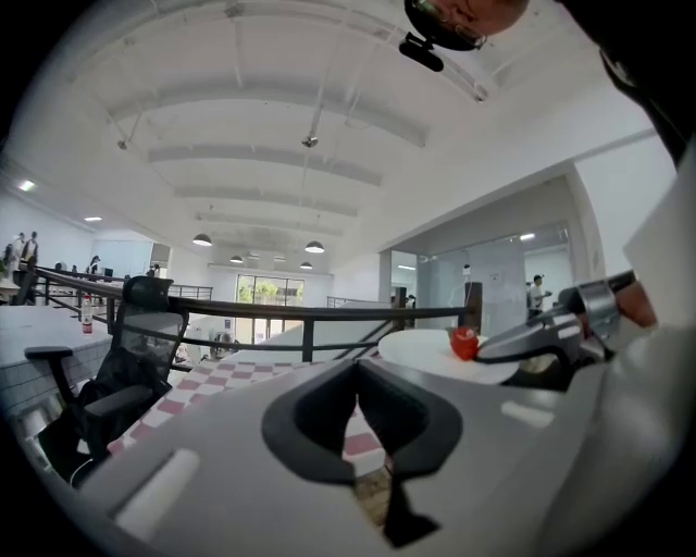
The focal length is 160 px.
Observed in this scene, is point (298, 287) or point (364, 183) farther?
point (298, 287)

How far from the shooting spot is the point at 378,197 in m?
3.545

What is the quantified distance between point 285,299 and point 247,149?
4.543 m

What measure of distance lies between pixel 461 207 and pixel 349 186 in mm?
2693

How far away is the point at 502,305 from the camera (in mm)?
2641

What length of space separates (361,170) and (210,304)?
3496 millimetres

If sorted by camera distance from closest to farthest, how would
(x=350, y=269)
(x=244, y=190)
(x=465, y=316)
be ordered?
(x=465, y=316) → (x=244, y=190) → (x=350, y=269)

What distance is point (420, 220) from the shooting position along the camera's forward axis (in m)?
2.298

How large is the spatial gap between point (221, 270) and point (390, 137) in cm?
644.5

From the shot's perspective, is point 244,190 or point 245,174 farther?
point 244,190

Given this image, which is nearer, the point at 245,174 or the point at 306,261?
the point at 245,174

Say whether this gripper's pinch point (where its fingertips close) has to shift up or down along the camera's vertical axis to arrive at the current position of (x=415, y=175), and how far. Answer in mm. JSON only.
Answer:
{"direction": "up", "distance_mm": 1749}

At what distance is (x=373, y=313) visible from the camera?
3.419 feet

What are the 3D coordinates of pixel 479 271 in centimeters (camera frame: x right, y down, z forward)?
(295.0, -17.4, 321.0)

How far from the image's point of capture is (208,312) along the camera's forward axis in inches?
27.39

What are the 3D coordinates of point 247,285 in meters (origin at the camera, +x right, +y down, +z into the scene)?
(-3.644, 0.234, 5.247)

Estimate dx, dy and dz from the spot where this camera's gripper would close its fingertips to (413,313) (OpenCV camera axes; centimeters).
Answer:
(46.6, 20.9, 106.1)

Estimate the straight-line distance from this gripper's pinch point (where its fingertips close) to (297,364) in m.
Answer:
0.802

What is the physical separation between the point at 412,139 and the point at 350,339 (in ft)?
10.808

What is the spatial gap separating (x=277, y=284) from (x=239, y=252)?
1.911 metres

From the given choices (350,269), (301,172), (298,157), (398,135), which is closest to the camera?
(398,135)

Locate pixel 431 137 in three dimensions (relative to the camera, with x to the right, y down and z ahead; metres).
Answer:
(1.239, -2.178, 1.906)

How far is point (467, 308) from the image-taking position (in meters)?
1.453

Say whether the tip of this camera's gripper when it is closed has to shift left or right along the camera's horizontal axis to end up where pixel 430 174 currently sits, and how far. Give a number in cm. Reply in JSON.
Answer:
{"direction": "right", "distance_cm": 116.1}

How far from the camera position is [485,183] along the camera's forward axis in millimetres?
1274

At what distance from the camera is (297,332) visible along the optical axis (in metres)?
2.170

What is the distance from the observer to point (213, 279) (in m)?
4.958
